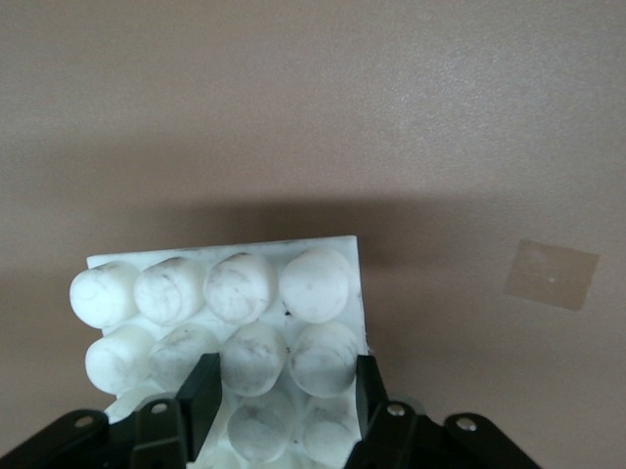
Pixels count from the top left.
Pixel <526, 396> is 0 mm above the table.
